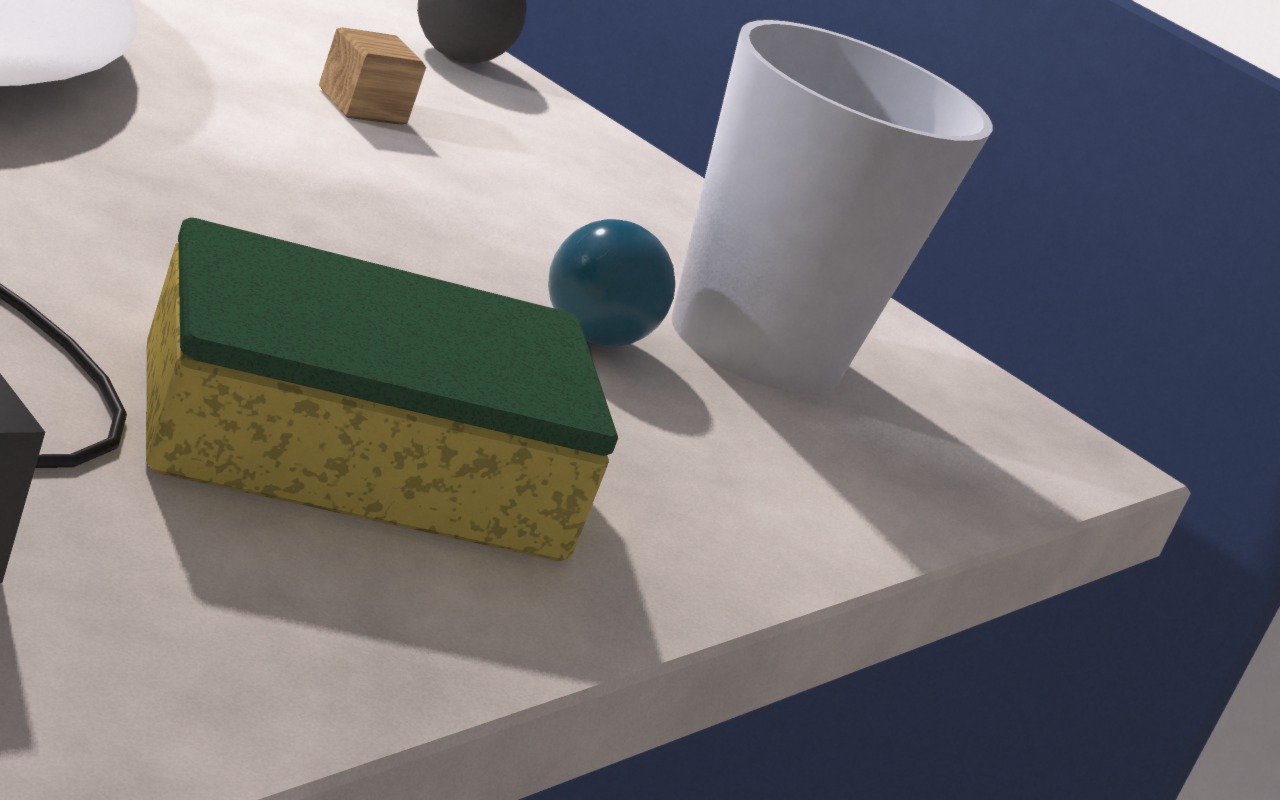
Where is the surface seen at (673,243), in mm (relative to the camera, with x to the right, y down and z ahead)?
(12, -56, 883)

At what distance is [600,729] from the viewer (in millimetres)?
607

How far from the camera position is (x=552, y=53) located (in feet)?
3.741

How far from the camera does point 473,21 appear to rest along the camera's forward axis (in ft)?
3.130

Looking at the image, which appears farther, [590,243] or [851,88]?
[851,88]

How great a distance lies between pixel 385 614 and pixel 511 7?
0.420 m

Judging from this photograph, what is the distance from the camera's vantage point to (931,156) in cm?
75.8

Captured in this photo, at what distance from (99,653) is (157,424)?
0.087m

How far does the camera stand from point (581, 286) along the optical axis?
757 mm

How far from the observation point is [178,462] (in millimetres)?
611

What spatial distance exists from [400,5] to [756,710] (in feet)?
1.151

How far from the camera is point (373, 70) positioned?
87.3 centimetres

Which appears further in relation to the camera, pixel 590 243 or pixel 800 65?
pixel 800 65

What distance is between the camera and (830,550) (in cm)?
70.8

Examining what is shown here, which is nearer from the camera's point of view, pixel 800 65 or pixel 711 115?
pixel 800 65

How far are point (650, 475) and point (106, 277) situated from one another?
0.538 feet

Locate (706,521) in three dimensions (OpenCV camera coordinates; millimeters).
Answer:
(19, 34, 696)

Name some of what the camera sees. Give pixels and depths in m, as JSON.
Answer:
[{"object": "block", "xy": [372, 76], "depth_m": 0.874}, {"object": "ball", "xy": [613, 281], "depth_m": 0.754}]
